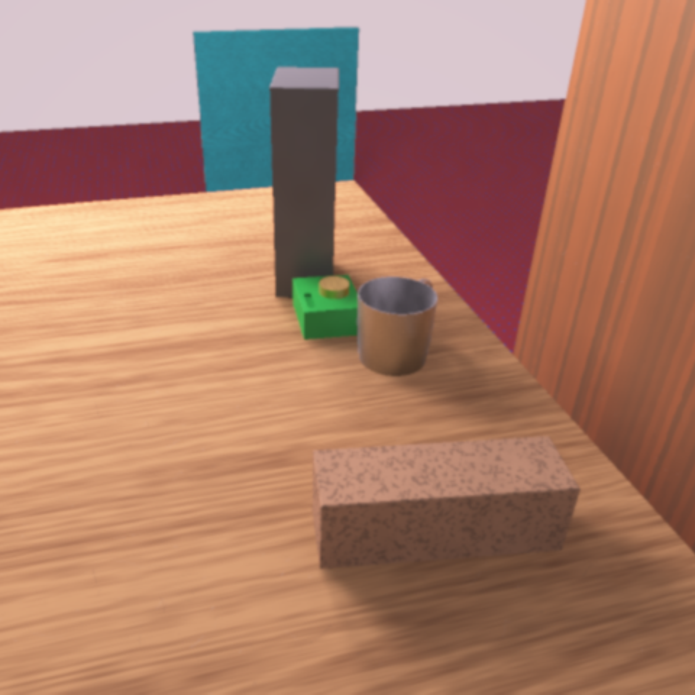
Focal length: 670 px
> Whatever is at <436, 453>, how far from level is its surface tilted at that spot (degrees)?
around 0 degrees
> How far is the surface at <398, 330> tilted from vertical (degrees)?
around 1 degree
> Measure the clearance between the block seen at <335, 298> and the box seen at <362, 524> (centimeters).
around 22 cm
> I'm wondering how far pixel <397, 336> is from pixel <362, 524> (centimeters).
around 21 cm
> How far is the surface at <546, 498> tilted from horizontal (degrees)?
around 89 degrees
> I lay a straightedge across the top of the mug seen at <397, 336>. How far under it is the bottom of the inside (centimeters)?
around 6 cm
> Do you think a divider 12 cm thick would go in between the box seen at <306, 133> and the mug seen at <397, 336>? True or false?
false
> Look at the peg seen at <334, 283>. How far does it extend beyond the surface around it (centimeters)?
around 1 cm
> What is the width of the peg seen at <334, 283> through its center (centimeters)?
around 3 cm
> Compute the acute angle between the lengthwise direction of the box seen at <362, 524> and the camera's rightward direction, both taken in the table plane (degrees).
around 8 degrees
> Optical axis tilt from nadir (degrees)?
around 57 degrees
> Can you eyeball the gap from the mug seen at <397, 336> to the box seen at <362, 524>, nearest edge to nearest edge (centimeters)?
around 15 cm
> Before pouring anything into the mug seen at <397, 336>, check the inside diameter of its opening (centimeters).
around 7 cm
